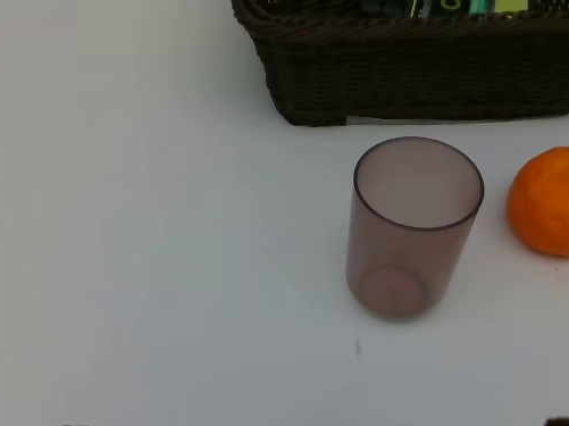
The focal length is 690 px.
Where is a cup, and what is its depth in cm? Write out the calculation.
Position in the image: (417, 188)
Edge pixels: (407, 317), (423, 138)
Span in pixels = sqrt((423 - 407)**2 + (317 - 138)**2) = 180 px
Real span ~ 10.8 cm
Distance from the camera = focal length * real span / span in pixels = 690 * 10.8 / 180 = 41.4 cm
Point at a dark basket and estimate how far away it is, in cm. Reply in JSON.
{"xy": [339, 63], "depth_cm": 47.3}
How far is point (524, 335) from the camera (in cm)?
42.5
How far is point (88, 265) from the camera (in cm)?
45.6
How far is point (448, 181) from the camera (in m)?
0.385
